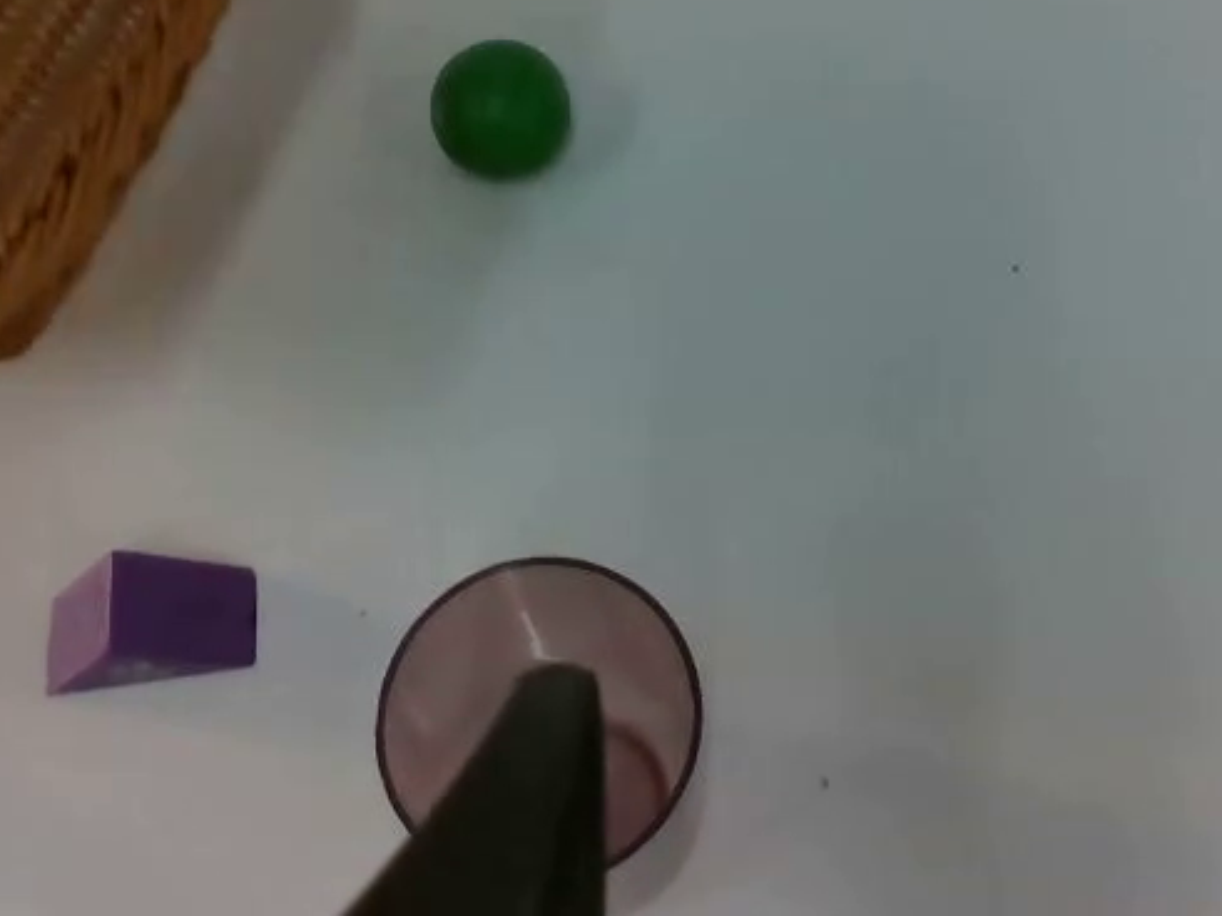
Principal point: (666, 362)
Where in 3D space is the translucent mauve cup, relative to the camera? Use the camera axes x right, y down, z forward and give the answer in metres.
[-0.035, 0.059, 0.351]
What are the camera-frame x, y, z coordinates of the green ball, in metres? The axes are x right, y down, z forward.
[-0.051, -0.081, 0.471]
